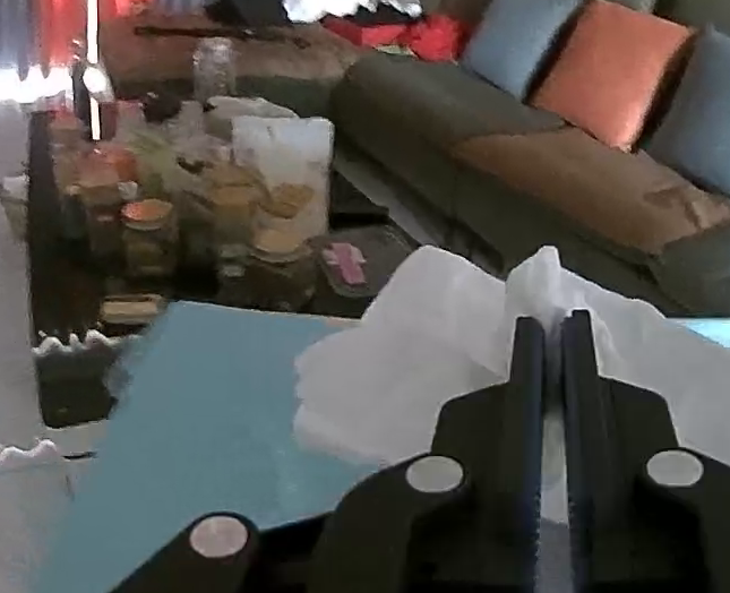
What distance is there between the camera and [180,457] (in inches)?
13.83

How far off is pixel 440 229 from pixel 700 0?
105.9cm

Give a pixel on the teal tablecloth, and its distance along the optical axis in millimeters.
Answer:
(237, 387), 403 millimeters

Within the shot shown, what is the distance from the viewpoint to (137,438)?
1.185ft

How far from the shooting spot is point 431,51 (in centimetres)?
254.5

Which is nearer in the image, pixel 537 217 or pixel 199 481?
pixel 199 481

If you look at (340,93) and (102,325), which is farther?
(340,93)

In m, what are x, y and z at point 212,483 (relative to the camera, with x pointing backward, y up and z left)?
(-0.338, -0.095, 0.080)

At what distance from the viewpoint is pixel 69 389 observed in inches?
35.58

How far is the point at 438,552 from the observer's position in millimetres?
73

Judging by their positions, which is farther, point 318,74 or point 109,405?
point 318,74

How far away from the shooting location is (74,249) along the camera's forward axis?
1.18 m

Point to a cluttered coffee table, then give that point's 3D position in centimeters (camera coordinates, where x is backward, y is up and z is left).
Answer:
[180,206], at (-112.4, 13.6, 31.0)

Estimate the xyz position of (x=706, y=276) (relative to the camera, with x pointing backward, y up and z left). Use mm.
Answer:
(-1189, 23, -632)

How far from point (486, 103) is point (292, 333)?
5.798 ft

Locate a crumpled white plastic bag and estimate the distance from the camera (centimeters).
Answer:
(418, 364), 14.1 centimeters

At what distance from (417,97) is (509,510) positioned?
211.7 cm

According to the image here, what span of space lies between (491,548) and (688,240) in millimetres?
1377

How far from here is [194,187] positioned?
1.13m

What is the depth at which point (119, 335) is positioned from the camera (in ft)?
3.30
